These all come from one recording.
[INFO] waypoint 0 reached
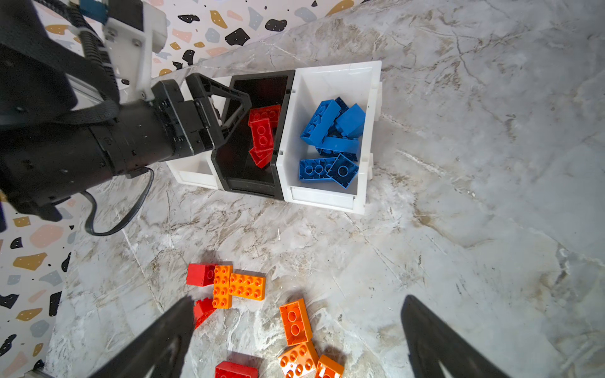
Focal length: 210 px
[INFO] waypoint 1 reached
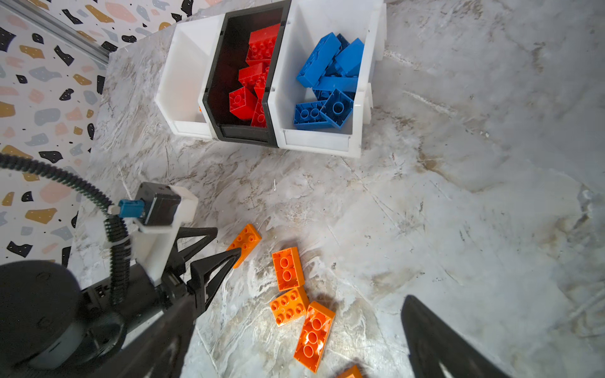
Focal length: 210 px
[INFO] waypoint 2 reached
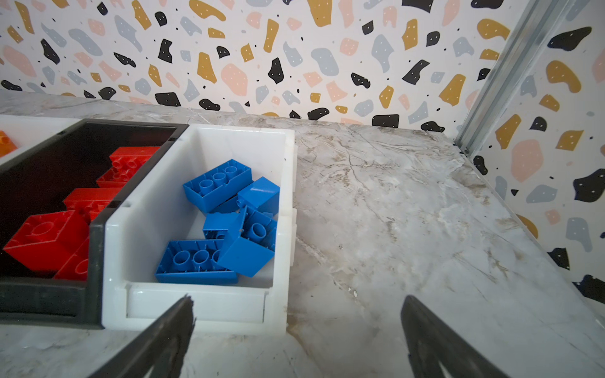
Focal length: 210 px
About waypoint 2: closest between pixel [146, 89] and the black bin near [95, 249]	black bin near [95, 249]
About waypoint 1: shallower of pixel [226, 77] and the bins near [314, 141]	bins near [314, 141]
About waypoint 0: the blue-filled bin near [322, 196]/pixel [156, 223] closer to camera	blue-filled bin near [322, 196]
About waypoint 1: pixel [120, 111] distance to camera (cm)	57
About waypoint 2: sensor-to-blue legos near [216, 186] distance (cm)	22
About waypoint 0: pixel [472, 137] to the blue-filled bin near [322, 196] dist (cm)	21
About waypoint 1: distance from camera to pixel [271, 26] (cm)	32
